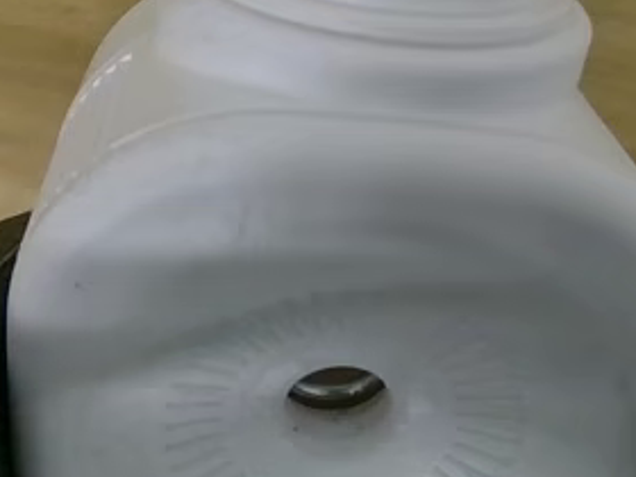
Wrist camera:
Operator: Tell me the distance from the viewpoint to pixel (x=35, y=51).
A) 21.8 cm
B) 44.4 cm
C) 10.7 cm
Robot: C
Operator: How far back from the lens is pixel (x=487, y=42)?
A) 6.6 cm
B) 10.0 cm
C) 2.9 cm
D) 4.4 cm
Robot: A
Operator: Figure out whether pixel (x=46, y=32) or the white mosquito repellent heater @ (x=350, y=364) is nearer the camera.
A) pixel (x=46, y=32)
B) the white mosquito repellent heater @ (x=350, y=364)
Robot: B
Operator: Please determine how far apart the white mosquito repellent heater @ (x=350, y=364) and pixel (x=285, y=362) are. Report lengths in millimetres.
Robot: 5 mm
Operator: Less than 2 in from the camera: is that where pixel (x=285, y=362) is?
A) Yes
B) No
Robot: B
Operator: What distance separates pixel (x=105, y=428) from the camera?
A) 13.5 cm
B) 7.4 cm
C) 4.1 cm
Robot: B
